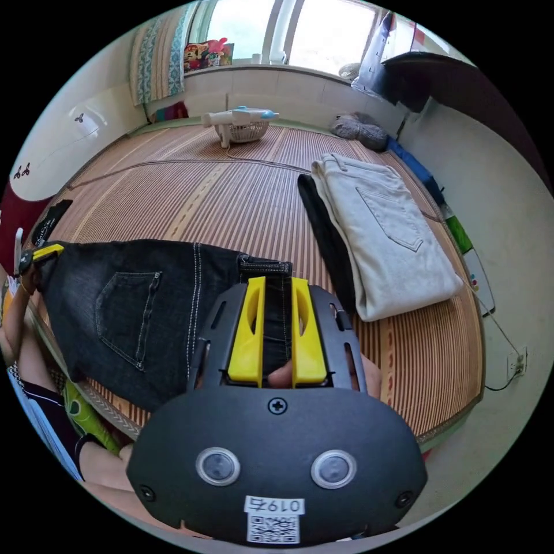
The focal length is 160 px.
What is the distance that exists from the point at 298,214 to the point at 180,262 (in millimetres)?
353

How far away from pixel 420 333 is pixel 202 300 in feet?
1.799

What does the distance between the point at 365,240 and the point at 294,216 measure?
0.238 metres

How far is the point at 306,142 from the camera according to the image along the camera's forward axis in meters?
0.856

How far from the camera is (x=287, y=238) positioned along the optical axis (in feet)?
1.361

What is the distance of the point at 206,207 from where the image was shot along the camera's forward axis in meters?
0.440

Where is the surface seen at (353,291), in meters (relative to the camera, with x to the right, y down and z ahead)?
(0.149, 0.022, 0.305)

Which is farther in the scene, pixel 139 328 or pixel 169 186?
pixel 169 186

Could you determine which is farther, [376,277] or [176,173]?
[176,173]

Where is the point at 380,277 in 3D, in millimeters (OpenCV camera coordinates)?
(185, -5, 265)

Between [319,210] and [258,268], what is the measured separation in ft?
0.887

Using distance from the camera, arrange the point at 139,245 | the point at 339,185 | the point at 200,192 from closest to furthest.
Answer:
the point at 139,245
the point at 339,185
the point at 200,192

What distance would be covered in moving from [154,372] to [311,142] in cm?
138.0

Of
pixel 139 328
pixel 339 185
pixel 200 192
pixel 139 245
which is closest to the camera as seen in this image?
pixel 139 328

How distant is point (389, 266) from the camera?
0.276 metres

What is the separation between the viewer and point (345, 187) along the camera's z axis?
36.6cm

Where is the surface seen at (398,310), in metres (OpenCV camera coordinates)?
(0.233, 0.060, 0.263)

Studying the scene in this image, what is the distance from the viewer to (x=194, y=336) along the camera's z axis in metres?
0.242

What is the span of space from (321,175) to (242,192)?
262 millimetres

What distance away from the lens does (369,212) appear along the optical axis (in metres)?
0.347

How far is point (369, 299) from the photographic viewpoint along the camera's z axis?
10.33 inches

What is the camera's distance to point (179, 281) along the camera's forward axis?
29.2 cm
